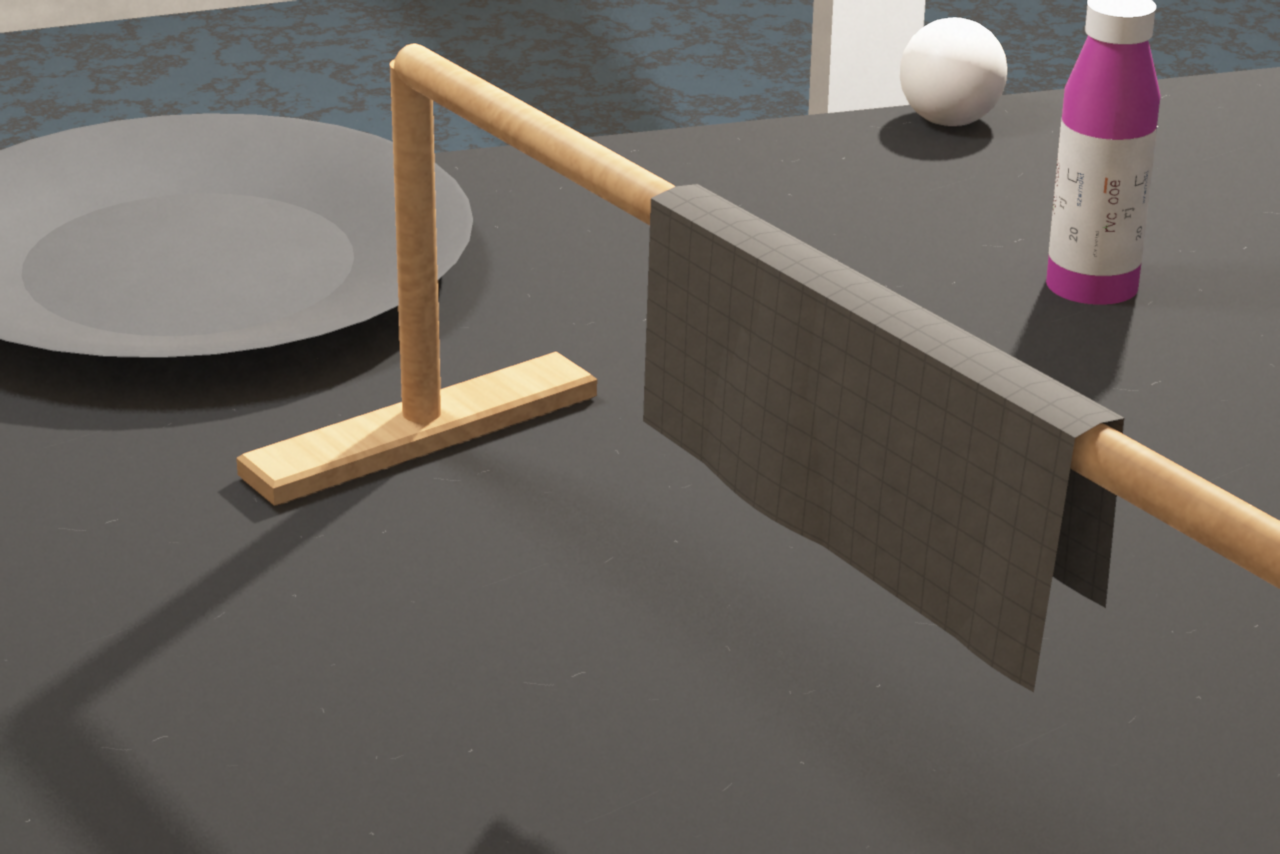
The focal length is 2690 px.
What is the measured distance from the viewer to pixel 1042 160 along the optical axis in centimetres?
139.8

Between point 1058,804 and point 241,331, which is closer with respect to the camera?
point 1058,804

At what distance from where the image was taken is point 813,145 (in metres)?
1.411

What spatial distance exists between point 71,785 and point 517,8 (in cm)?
314.4

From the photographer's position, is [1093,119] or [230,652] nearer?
[230,652]

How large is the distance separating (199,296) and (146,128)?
0.540 ft

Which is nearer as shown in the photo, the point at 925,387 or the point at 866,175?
the point at 925,387

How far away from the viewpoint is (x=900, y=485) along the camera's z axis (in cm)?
84.9

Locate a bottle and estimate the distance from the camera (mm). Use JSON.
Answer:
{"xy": [1105, 157], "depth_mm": 1216}

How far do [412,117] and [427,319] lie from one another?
89mm

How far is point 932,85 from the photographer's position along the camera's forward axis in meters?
1.404

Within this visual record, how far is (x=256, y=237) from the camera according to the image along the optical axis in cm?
129.4

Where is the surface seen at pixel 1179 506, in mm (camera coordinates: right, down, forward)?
(152, 22, 757)

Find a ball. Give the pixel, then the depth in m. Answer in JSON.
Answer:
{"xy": [953, 72], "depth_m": 1.399}

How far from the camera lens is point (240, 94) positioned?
3670 millimetres

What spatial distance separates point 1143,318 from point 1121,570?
0.223 metres

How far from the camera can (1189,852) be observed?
895 millimetres

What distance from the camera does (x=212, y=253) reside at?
1.278 metres

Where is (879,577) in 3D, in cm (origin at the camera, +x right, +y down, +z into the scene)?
(7.8, 4.9, 87.0)
